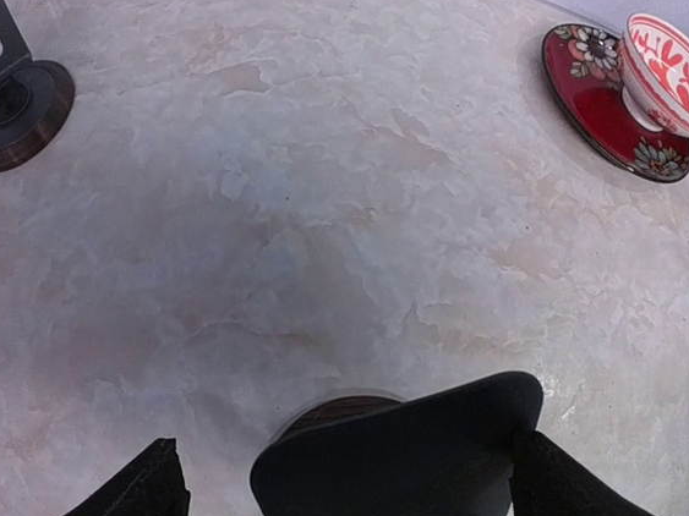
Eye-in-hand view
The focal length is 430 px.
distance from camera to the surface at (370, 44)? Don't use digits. Twenty-eight centimetres.
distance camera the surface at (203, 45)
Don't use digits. Twenty-six centimetres.
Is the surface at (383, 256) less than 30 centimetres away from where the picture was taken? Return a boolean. True
